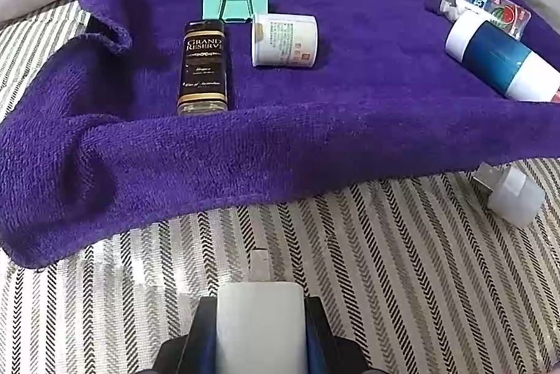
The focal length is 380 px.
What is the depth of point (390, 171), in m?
0.151
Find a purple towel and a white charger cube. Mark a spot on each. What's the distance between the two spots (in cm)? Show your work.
Purple towel: at (93, 156), depth ≈ 11.8 cm
White charger cube: at (259, 316), depth ≈ 10.3 cm
Gap across the image ≈ 7.4 cm
Depth gap = 11.8 - 10.3 = 1.5 cm
Total distance = √(gap across the image² + depth gap²) = √(7.4² + 1.5²) = 7.6 cm
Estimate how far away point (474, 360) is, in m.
0.116
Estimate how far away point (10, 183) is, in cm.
10.4
